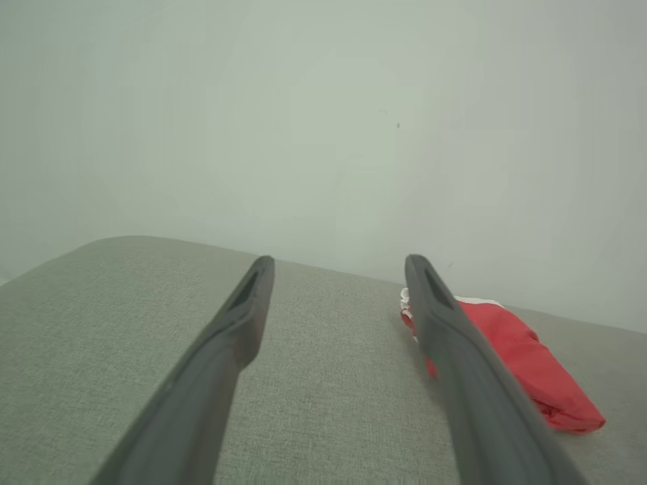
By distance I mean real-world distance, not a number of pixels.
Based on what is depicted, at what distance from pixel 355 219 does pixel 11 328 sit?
0.51 metres

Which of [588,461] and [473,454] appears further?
[588,461]

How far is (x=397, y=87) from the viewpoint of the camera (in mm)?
566

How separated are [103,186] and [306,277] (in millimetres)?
481

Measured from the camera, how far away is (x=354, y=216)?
2.099ft

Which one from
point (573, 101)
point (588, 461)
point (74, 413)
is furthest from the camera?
point (573, 101)

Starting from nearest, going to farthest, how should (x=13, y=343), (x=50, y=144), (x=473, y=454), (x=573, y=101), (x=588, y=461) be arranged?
(x=473, y=454) → (x=588, y=461) → (x=13, y=343) → (x=573, y=101) → (x=50, y=144)

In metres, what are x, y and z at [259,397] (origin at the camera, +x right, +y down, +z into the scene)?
(-0.051, 0.125, 0.256)

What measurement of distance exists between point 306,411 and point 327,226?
433mm

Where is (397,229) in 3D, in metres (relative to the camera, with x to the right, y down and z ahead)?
(0.151, -0.026, 0.643)

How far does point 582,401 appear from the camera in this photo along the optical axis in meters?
0.26

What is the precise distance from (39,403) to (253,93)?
52.9 cm

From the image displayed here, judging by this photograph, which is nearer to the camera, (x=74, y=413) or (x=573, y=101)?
(x=74, y=413)

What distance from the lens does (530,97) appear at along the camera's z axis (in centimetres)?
55.4

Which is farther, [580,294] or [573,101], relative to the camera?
[580,294]

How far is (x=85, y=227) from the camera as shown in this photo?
26.82 inches

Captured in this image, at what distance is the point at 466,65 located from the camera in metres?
0.55

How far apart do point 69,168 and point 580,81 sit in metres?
0.96

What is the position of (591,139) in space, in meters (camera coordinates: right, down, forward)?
(0.495, -0.191, 0.567)

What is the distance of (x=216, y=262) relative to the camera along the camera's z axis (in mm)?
460

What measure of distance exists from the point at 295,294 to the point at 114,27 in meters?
0.56

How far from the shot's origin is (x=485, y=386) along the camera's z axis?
61 mm

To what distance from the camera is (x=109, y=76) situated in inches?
23.07
